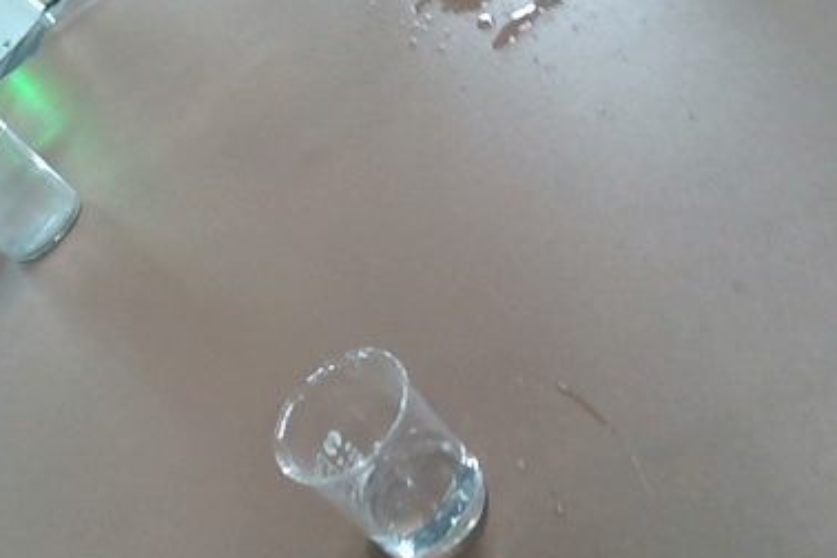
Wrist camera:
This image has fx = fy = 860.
1. I'm curious how wide the cup located at x=368, y=479 is.
1) 41mm
2) 80mm
3) 57mm
4) 112mm
1
2. How long is the cup located at x=368, y=479, as best you can tell?
1) 72mm
2) 108mm
1
